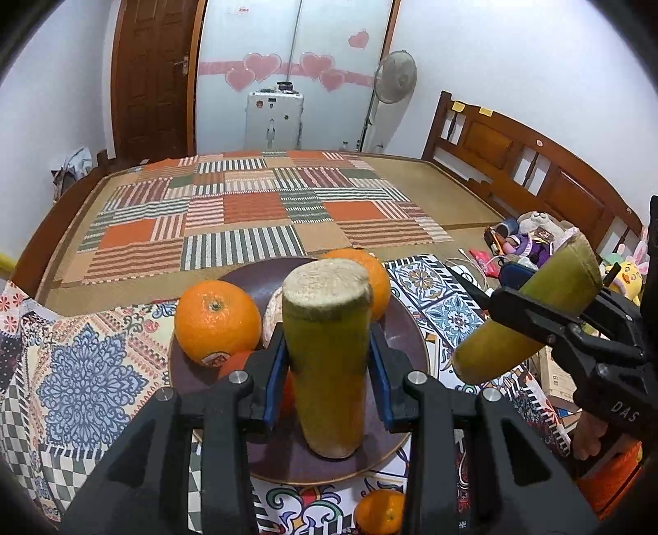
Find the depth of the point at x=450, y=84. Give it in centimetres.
117.7

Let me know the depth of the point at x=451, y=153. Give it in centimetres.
132.5

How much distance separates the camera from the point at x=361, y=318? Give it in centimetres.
8.6

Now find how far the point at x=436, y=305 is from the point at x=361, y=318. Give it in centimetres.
20.5

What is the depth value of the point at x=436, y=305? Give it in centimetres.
25.9

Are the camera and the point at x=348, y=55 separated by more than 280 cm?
no

